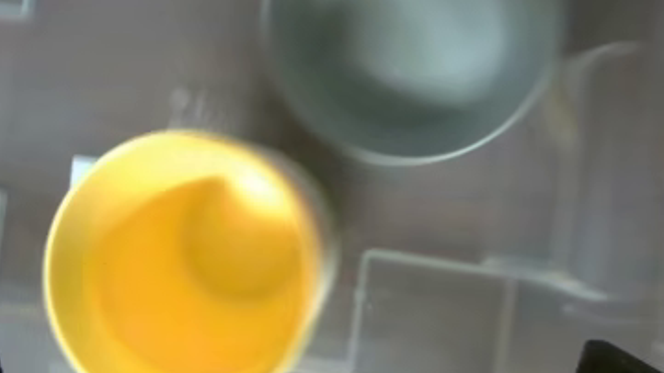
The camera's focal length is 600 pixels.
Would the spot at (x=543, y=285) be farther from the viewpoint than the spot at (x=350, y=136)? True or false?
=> true
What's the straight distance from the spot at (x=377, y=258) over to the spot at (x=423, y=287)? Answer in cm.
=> The distance is about 2.8 cm.
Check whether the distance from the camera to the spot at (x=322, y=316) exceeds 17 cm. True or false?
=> true
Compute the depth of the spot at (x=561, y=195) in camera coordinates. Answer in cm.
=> Approximately 31.3 cm.
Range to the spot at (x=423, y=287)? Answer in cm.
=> About 31.5 cm.
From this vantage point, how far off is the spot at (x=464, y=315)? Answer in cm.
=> Somewhere near 31.4 cm.
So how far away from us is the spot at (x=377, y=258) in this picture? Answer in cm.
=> That's 31.5 cm.
